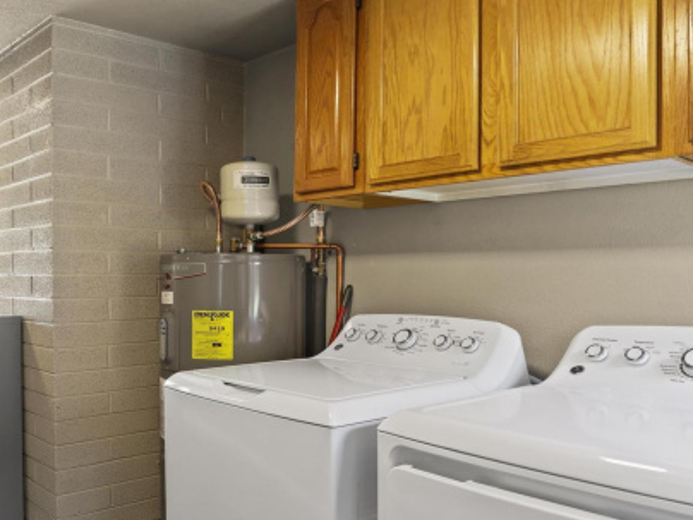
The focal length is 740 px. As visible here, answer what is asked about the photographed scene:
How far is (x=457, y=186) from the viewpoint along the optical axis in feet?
7.12

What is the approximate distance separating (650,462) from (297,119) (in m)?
1.73

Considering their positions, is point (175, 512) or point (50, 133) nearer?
point (175, 512)

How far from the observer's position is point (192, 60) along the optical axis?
3.26m

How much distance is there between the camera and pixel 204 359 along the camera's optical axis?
2.77m

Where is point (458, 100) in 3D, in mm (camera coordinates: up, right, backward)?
(429, 302, -2024)

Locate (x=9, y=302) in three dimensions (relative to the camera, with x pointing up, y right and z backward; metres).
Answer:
(-0.19, -1.48, -3.22)

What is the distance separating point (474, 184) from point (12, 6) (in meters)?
1.84

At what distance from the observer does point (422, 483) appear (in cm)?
142

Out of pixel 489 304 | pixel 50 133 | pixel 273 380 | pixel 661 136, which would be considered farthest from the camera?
pixel 50 133

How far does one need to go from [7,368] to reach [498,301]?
6.79 ft

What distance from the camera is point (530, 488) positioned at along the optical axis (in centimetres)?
129

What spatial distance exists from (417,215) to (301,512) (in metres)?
1.25

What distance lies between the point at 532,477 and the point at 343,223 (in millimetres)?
1753

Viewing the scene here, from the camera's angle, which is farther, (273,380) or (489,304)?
(489,304)

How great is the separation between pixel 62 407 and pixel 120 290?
512 mm

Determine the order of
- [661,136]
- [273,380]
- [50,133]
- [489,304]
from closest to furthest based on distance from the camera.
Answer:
[661,136], [273,380], [489,304], [50,133]

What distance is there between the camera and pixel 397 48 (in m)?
2.20

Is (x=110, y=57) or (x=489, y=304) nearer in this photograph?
(x=489, y=304)

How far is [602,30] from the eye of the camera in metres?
1.73

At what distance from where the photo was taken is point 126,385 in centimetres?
304

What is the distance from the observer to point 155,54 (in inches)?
124

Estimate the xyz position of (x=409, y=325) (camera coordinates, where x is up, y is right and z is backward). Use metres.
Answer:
(-0.21, 0.20, -2.36)
